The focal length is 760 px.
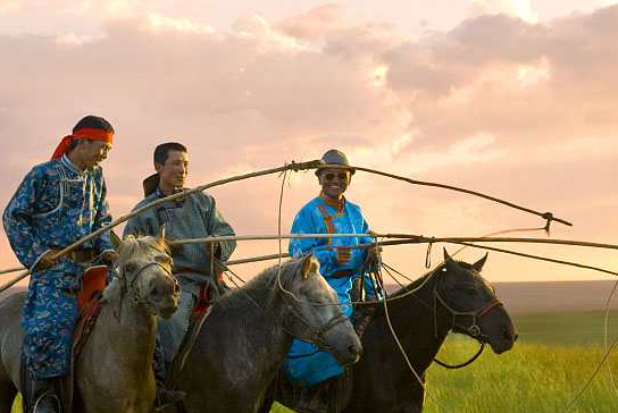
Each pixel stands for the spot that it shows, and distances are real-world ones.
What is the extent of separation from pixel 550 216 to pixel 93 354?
375 cm

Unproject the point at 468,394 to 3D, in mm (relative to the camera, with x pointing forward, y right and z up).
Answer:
(12311, 2598, -3065)

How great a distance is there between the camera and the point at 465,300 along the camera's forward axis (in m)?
6.18

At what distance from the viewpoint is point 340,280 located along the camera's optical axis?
6.80 m

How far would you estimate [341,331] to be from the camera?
5.50 metres

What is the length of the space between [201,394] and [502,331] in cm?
245

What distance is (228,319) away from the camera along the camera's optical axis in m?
6.26

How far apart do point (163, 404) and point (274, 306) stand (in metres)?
1.15

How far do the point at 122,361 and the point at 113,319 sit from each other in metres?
0.31

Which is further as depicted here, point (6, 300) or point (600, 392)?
point (600, 392)

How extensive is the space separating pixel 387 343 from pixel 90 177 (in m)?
2.89

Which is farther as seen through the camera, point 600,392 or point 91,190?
point 600,392

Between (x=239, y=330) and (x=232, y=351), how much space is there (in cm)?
18

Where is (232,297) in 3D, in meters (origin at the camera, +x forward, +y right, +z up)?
(6.40, -0.64, -0.77)

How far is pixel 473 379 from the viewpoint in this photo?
1420 cm

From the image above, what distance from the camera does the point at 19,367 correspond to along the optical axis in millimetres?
6247

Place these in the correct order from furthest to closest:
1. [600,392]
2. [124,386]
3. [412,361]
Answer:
[600,392]
[412,361]
[124,386]

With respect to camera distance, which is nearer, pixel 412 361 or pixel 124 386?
pixel 124 386

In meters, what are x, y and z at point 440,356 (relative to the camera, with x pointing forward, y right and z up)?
(18.14, 3.14, -3.61)

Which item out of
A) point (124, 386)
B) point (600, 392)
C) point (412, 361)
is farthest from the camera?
point (600, 392)

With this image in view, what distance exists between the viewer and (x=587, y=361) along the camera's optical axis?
16211mm

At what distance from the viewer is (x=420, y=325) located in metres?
6.44

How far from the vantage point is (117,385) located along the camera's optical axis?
543cm
